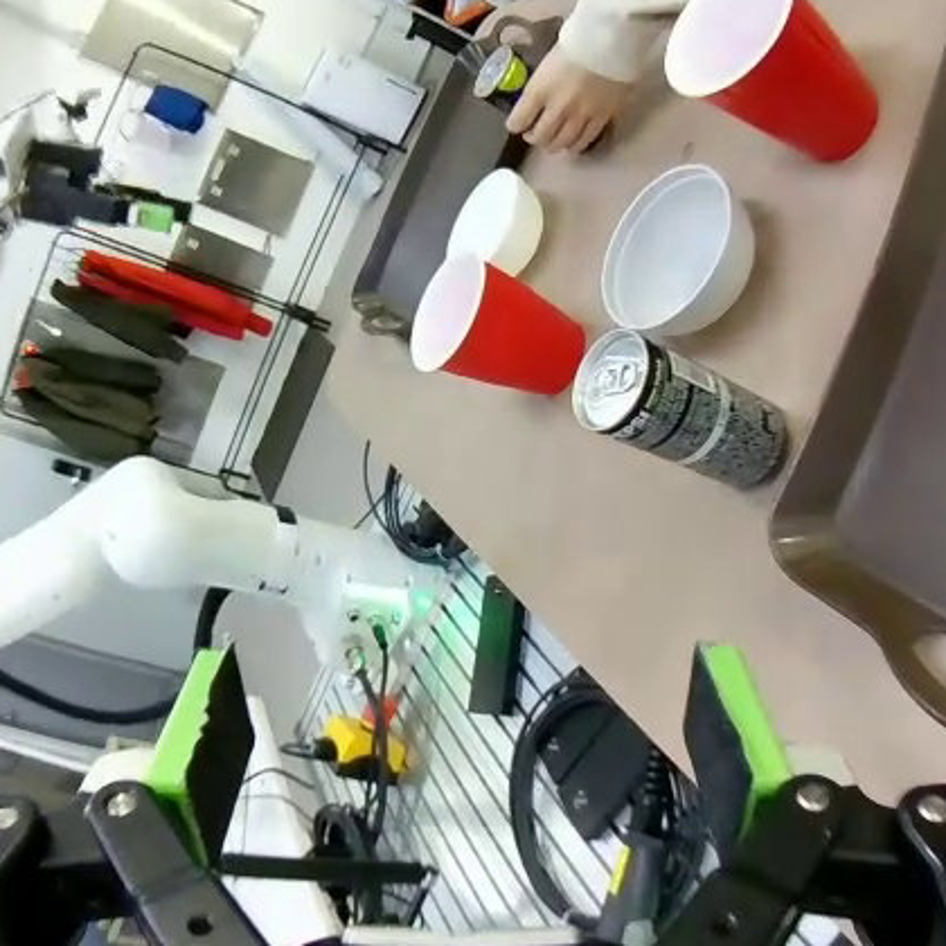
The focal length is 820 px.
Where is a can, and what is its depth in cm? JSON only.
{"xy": [640, 395], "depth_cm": 36.7}
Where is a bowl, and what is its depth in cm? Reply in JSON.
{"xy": [681, 248], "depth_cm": 52.9}
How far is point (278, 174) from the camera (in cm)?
426.1
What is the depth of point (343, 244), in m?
4.484
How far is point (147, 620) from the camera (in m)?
4.556
